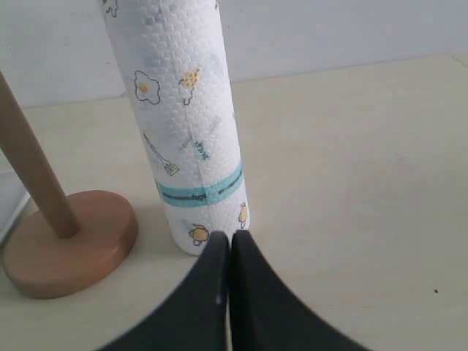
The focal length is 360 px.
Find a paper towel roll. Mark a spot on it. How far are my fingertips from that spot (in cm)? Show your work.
Where the fingertips would meet: pixel (231, 255), depth: about 12.0 cm
Paper towel roll: pixel (168, 44), depth: about 23.6 cm
Ahead = object depth - fingertip depth = 23.6 - 12.0 = 11.6 cm
Right of the fingertips: about -4.1 cm
Down from the fingertips: about -10.7 cm
Distance = sqrt(ahead^2 + right^2 + down^2) = sqrt(11.6^2 + (-4.1)^2 + (-10.7)^2) = 16.3 cm
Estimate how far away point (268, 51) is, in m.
0.65
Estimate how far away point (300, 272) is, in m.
0.32
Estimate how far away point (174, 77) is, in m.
0.25
